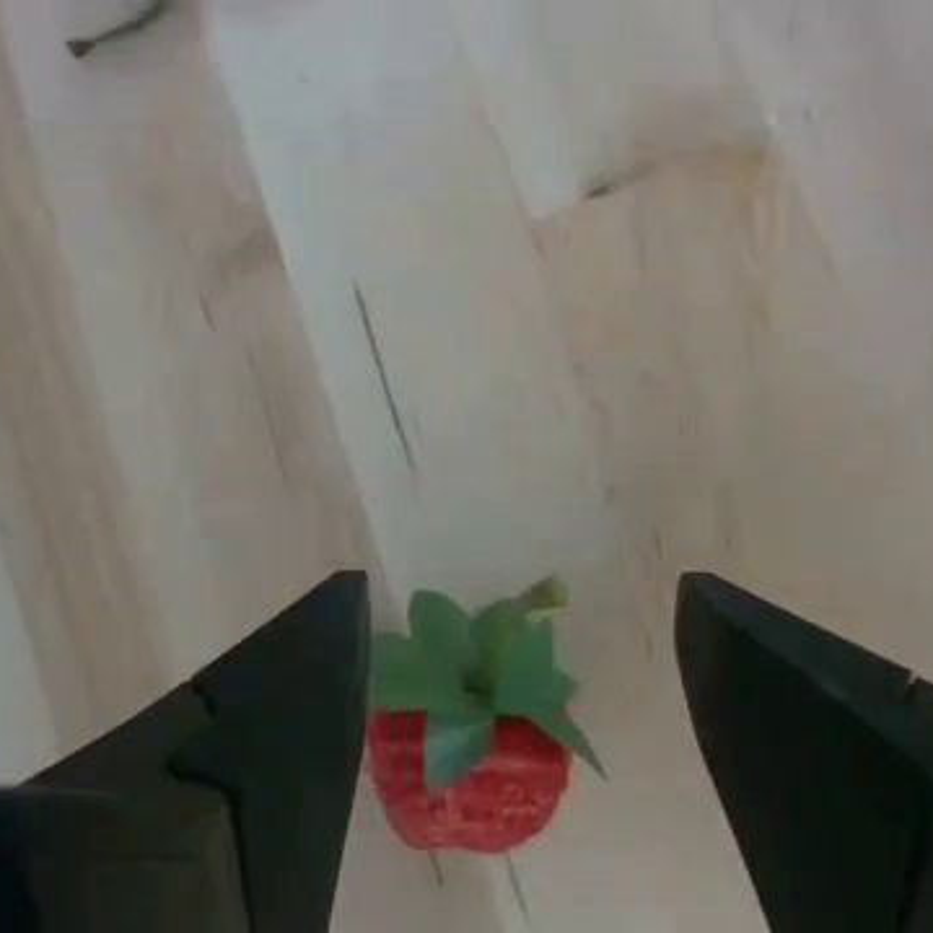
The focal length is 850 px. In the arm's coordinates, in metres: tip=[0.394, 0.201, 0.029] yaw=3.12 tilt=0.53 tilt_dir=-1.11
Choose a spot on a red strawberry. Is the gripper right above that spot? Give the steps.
Red strawberry: at (467, 773)
Going straight down, the gripper lands at: (580, 598)
Offset right in the image ≈ -0.012 m
Offset up in the image ≈ -0.024 m
Image right, in the arm's axes = (cos(yaw), sin(yaw)) = (cos(3.12), sin(3.12)) = (-1.000, 0.022)
Image up, in the arm's axes = (-sin(yaw), cos(yaw)) = (-0.022, -1.000)
Move = offset right × image right + offset up × image up = -0.012 × (-1.000, 0.022) + (-0.024) × (-0.022, -1.000) = (0.013, 0.024) m
Target = tip + move = (0.394, 0.201) + (0.013, 0.024) = (0.407, 0.225) m
Distance to move = √(0.013² + 0.024²) = 0.027 m
Lined up (within 0.02 m)? 0.027 ≥ 0.02, so no
